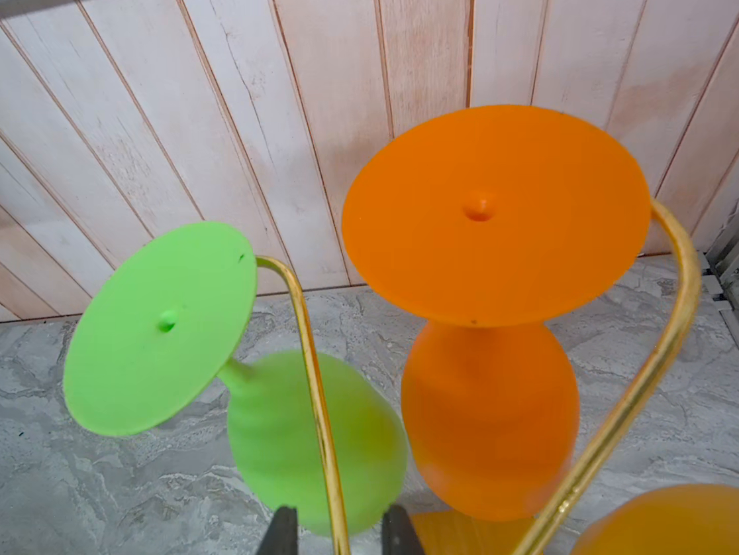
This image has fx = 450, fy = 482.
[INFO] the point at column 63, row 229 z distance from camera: 481 millimetres
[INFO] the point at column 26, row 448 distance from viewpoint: 483 millimetres
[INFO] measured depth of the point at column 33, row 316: 608 millimetres
